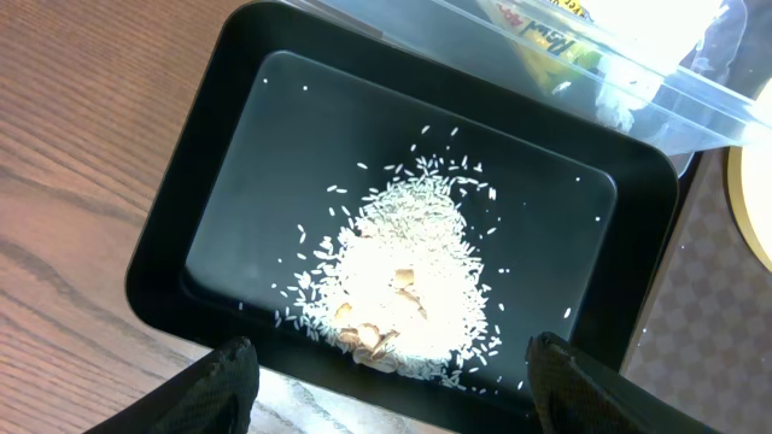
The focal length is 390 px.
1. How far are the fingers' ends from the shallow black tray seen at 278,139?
about 18.5cm
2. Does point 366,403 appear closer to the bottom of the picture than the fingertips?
yes
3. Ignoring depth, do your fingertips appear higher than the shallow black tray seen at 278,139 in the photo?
no
